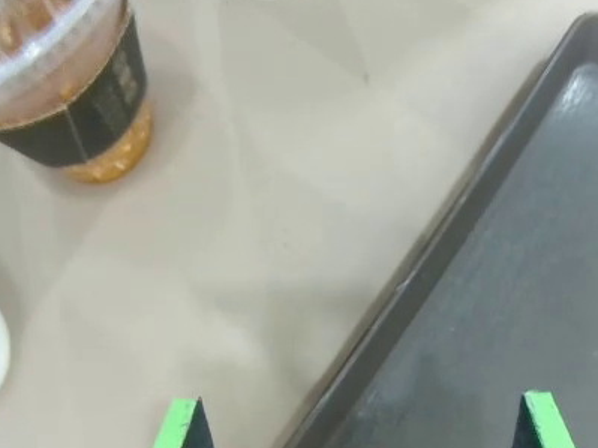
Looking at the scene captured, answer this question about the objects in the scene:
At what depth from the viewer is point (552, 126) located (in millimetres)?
275

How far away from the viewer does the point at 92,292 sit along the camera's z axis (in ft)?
0.822

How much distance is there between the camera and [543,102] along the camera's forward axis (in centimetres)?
26.7

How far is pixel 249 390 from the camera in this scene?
0.246 m

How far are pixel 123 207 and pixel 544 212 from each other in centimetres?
21.6

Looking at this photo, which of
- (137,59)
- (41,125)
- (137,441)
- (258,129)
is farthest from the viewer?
(258,129)

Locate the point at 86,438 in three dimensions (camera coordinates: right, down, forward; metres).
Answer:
(-0.107, 0.101, 0.237)

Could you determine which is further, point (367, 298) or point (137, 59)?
point (367, 298)

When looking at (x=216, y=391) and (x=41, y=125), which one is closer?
(x=41, y=125)

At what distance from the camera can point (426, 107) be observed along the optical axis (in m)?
0.275

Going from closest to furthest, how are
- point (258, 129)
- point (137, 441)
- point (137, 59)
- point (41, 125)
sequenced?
point (41, 125), point (137, 59), point (137, 441), point (258, 129)

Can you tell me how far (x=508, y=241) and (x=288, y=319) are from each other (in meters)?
0.118

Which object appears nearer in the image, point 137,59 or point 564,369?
point 137,59

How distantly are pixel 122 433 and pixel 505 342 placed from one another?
19.4 centimetres

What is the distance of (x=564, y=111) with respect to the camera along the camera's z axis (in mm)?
278

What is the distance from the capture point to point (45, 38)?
0.119m

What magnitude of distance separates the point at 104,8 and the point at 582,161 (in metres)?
0.254

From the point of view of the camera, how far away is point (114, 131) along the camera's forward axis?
0.676 feet

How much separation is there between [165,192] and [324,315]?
0.319ft

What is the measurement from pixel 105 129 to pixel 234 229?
3.36 inches

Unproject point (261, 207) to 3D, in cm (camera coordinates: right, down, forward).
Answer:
(-1.8, -0.8, 26.2)

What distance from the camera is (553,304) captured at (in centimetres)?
25.7

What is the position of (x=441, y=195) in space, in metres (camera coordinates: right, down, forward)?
(0.071, -0.015, 0.267)
